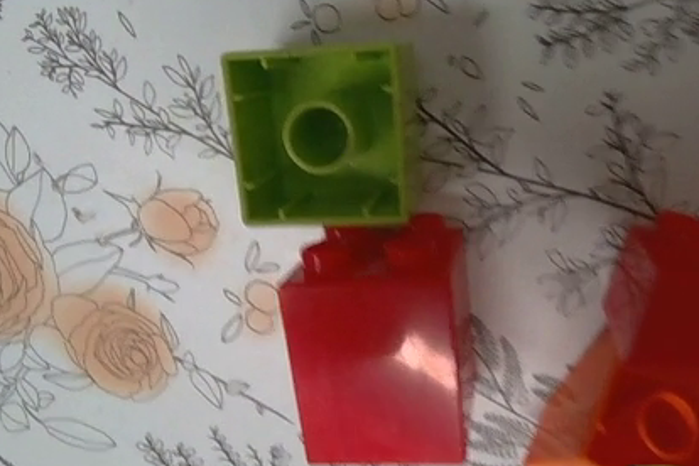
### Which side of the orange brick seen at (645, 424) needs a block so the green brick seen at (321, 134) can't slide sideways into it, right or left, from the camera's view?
left

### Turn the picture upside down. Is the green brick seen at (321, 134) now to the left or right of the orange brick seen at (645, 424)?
right

